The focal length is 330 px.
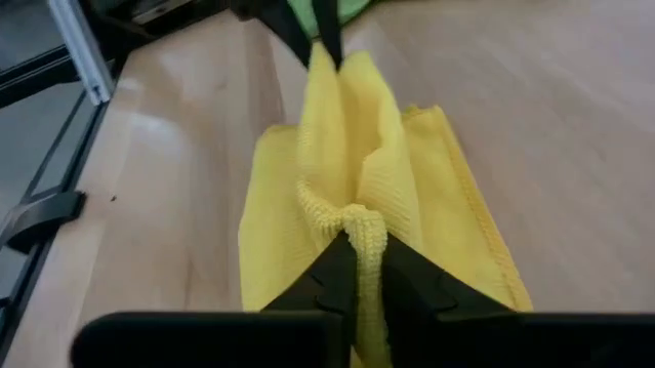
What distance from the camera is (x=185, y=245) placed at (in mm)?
191

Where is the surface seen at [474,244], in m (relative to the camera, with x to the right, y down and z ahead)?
(0.060, 0.025, 0.136)

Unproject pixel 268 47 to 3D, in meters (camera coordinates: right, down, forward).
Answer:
(-0.056, -0.127, 0.310)

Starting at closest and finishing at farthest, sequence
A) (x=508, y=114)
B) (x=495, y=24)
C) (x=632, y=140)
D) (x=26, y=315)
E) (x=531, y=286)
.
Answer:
(x=531, y=286), (x=632, y=140), (x=508, y=114), (x=26, y=315), (x=495, y=24)

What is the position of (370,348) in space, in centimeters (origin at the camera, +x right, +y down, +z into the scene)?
(1.1, 4.3, 8.6)

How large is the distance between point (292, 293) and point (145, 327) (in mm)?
33

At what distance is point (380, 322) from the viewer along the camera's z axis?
0.087 meters

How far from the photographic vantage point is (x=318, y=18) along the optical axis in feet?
0.564

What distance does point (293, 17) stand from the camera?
6.67 inches

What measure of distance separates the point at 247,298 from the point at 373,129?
91 millimetres

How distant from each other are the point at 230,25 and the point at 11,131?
279 mm

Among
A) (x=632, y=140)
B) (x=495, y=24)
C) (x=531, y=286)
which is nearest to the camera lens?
(x=531, y=286)

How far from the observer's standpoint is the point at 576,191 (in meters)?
0.140

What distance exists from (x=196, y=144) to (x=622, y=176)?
252 mm

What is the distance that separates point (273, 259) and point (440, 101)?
5.26 inches

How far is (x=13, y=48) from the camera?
0.486 metres

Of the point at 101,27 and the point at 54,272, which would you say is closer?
the point at 54,272

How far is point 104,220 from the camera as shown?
0.748 feet

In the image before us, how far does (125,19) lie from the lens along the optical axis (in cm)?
40.0

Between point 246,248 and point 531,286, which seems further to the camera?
point 246,248

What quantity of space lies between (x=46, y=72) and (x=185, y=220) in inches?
15.13

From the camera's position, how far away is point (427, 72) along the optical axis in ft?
0.715

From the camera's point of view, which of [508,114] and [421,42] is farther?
[421,42]
